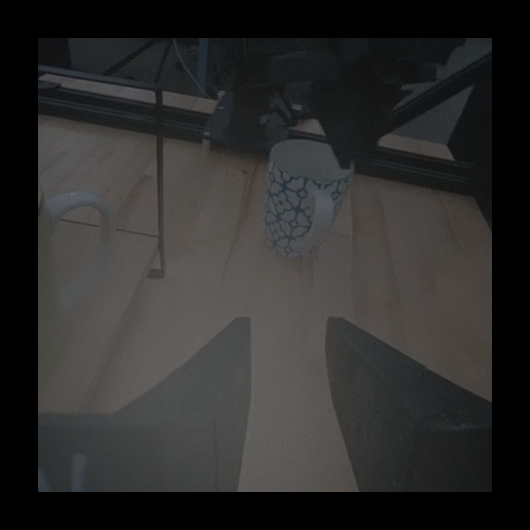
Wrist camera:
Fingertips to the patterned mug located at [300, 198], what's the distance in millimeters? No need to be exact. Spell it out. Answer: Two hundred ninety-six millimetres.
